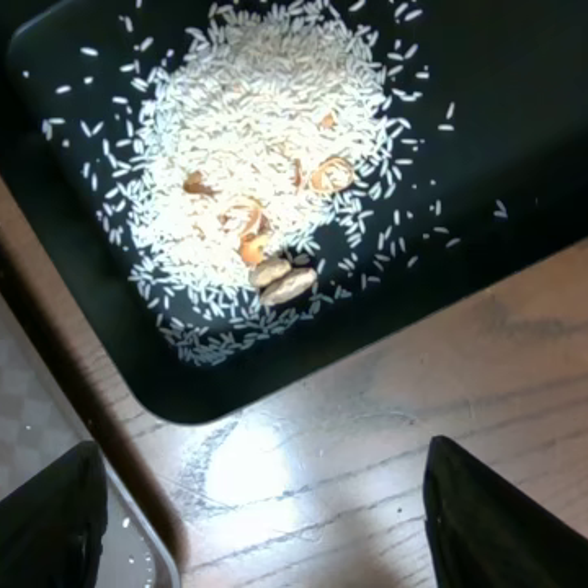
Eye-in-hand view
The distance from the gripper fingertips to the black tray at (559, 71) is what? Round it.
9 inches
